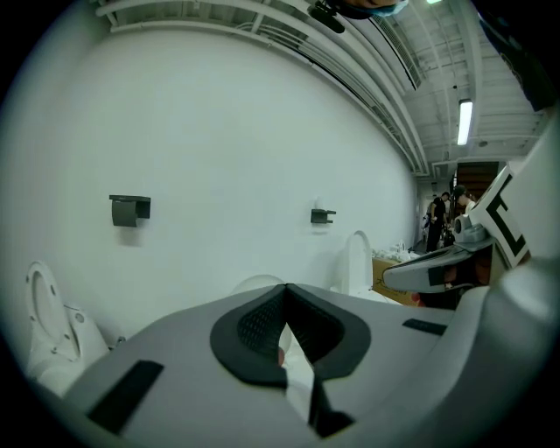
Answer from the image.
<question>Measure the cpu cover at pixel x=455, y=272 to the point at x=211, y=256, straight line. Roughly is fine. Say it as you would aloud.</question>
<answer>No cpu cover in this image.</answer>
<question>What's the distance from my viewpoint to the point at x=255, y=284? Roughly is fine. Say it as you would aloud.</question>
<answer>Forty-five centimetres.</answer>
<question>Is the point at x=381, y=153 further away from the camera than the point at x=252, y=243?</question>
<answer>Yes.</answer>
